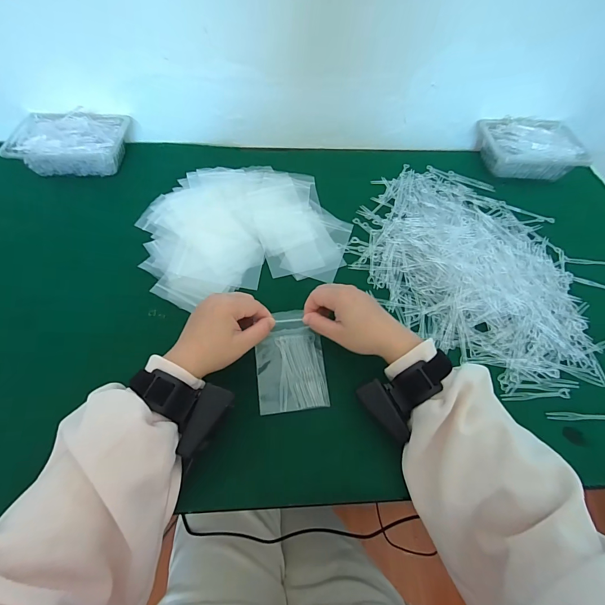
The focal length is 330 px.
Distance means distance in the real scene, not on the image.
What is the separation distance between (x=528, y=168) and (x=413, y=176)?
0.20 m

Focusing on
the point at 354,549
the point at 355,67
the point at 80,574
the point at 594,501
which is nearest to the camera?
the point at 80,574

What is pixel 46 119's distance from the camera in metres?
0.57

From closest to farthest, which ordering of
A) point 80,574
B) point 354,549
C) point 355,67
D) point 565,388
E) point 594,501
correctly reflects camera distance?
point 80,574
point 565,388
point 354,549
point 355,67
point 594,501

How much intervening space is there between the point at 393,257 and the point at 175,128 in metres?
0.47

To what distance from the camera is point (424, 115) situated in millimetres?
641

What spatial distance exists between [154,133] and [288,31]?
0.30m

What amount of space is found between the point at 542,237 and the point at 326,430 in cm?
47.8

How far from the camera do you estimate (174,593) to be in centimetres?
41.9

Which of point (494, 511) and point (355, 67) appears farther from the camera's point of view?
point (355, 67)

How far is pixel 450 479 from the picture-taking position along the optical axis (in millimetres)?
303

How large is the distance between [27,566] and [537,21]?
1119 millimetres

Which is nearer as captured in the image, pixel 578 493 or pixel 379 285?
pixel 578 493

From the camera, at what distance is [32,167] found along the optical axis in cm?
55.0

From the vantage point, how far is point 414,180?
0.61 m

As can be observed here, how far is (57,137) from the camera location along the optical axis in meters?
0.55

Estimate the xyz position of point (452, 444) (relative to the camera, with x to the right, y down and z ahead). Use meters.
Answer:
(0.140, 0.132, 0.306)

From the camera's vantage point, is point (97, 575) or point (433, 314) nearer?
point (97, 575)

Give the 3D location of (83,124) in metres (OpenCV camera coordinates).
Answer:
(-0.372, -0.302, 0.570)

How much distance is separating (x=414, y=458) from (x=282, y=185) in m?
0.44

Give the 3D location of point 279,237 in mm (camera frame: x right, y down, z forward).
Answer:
(-35, -100, 510)

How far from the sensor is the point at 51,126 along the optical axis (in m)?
0.56

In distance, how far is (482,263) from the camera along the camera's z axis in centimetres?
46.9
